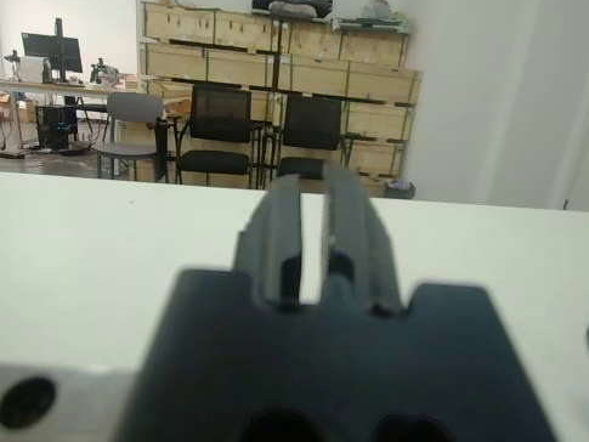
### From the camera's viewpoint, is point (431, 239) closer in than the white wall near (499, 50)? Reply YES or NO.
YES.

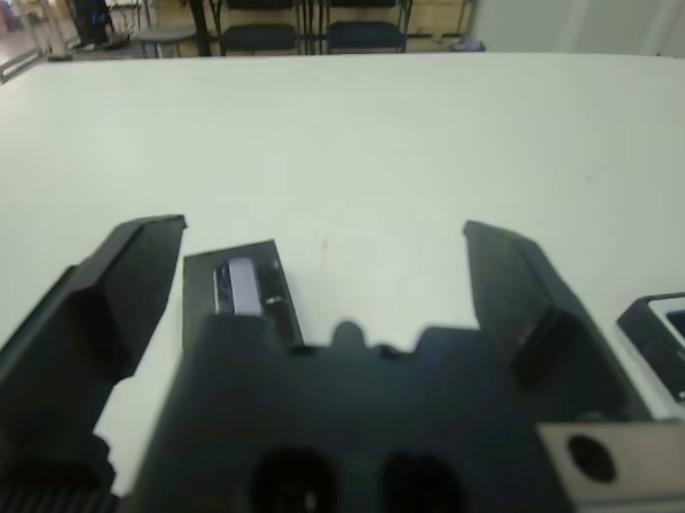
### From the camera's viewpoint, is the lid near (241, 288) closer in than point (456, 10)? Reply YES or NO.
YES.

